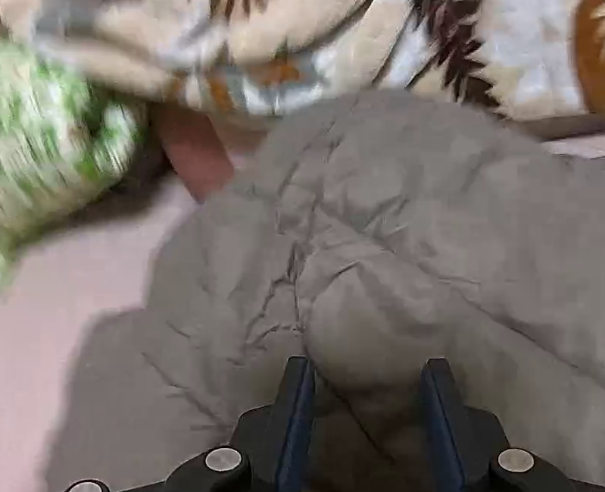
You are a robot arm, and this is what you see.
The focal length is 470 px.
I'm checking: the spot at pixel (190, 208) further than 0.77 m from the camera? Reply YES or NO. NO
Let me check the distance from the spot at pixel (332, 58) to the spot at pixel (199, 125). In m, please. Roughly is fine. 0.16 m
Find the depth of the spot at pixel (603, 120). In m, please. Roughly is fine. 0.30 m
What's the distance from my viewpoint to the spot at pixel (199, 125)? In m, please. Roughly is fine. 0.44 m
